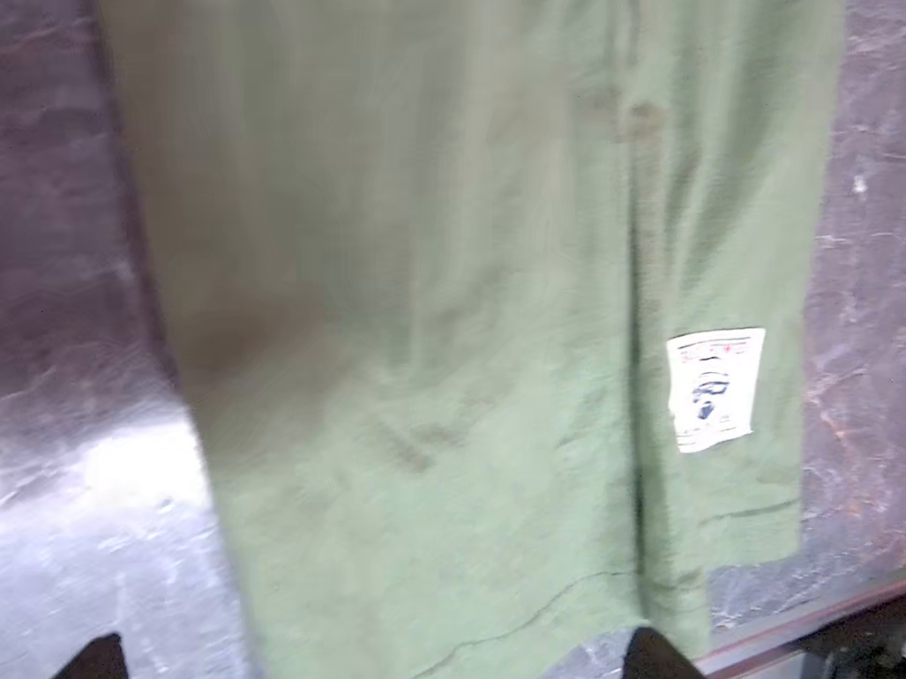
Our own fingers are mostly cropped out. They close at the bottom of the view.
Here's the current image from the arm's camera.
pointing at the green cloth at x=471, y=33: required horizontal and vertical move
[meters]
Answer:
Right by 0.027 m, up by 0.082 m.
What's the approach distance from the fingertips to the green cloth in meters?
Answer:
0.107 m.
